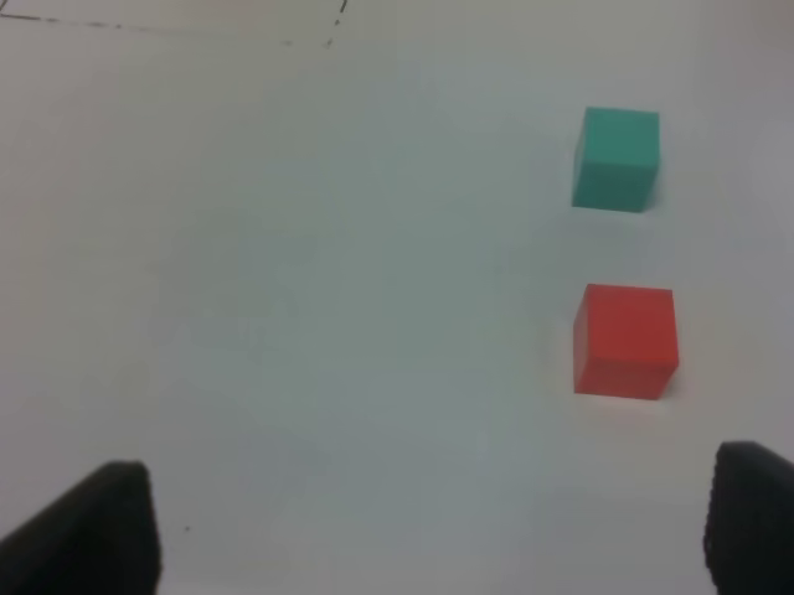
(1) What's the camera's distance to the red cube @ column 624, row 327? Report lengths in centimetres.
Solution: 33.9 cm
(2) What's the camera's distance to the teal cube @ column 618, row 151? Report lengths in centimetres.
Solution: 39.7 cm
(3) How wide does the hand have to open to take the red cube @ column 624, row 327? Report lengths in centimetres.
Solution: 4.5 cm
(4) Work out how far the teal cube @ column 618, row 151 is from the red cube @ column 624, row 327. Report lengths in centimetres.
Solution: 10.9 cm
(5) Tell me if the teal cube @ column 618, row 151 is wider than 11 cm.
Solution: No
